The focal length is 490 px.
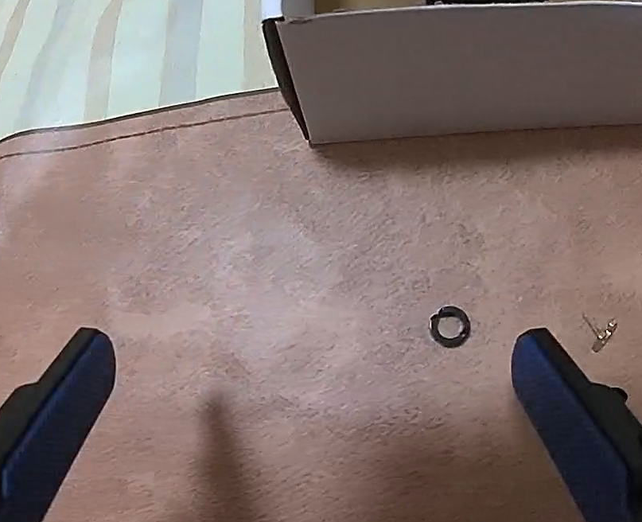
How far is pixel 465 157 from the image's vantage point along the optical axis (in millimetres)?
175

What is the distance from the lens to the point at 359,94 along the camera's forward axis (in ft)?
0.495

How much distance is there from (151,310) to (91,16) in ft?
0.569

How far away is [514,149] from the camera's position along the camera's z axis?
174 millimetres

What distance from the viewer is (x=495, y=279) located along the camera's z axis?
0.162m

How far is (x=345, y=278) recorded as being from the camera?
169mm

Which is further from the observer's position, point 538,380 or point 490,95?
point 490,95

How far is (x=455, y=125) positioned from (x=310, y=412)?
114 millimetres

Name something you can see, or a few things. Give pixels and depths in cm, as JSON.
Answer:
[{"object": "white cardboard box", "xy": [514, 70], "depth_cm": 13.7}, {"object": "striped cloth", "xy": [116, 9], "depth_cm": 22.3}]

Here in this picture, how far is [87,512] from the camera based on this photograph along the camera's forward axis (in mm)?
155

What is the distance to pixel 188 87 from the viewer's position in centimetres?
20.1

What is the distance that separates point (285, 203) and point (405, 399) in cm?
8.3

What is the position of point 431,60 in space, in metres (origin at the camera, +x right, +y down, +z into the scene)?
(0.033, -0.058, 0.133)

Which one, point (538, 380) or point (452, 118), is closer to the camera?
point (538, 380)

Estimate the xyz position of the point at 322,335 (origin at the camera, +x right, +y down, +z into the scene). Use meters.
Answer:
(0.001, 0.025, 0.165)

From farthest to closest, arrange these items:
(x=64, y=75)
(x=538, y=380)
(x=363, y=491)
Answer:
(x=64, y=75) → (x=363, y=491) → (x=538, y=380)

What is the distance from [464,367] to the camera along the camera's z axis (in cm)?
15.6

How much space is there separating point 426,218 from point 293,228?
0.048m
